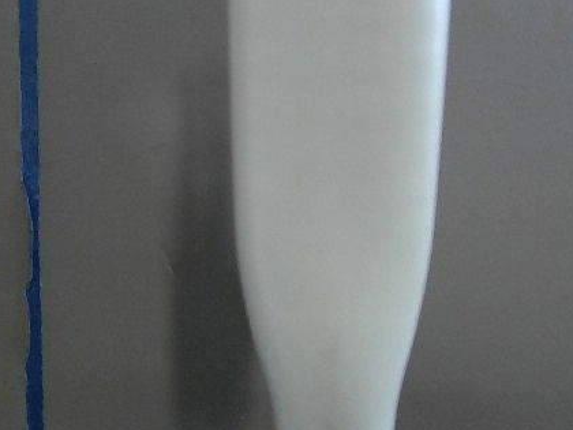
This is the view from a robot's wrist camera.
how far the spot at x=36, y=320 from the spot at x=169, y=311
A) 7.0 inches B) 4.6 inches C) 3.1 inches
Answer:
C
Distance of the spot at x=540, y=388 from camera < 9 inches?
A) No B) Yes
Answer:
A
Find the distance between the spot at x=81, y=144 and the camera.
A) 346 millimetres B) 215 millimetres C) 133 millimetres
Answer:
A
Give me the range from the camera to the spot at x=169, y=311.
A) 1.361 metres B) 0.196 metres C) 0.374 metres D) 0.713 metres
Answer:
C
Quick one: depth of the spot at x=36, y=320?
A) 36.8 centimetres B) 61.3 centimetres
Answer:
A
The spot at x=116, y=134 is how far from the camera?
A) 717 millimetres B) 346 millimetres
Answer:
B
